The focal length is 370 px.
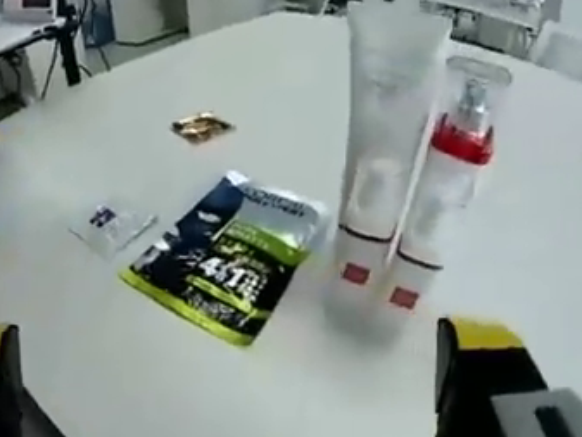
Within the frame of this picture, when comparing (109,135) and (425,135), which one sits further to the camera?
(109,135)

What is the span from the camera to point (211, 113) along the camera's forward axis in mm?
484

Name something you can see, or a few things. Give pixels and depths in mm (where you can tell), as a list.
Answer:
- tall white tube (387, 132): 211 mm
- clear pump bottle (448, 166)
- white table (577, 270)

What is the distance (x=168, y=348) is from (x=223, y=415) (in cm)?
6.1

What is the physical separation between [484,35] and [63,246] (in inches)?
181.33

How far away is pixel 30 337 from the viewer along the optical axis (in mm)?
205

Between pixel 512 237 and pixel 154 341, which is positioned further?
pixel 512 237

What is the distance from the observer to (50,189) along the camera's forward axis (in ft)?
1.105

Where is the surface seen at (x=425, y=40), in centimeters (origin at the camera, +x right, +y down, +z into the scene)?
(7.8, -9.4, 17.4)

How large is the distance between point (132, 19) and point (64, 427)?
3883 millimetres

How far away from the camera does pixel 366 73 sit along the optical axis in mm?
197

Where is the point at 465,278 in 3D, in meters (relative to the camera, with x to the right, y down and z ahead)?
(0.147, 0.054, 0.277)

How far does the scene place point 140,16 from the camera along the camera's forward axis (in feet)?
10.111

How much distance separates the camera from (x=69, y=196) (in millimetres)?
330

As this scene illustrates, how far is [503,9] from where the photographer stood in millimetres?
2038

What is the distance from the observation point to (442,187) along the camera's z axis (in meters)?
0.167

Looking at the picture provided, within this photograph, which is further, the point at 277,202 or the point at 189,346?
the point at 277,202

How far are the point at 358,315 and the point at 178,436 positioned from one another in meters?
0.143
